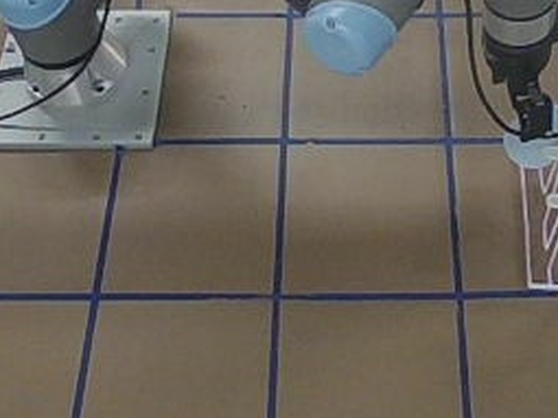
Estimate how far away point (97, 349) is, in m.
1.028
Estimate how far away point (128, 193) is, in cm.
113.5
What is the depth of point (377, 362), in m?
1.016
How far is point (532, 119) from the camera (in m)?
0.896
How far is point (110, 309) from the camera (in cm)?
105.4
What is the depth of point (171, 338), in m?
1.033
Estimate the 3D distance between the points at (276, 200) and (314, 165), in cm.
7.6
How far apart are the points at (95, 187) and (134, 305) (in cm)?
19.5
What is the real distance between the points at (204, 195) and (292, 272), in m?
0.172
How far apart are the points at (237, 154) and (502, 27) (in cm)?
48.5
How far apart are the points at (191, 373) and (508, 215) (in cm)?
47.1
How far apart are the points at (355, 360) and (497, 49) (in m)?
0.427
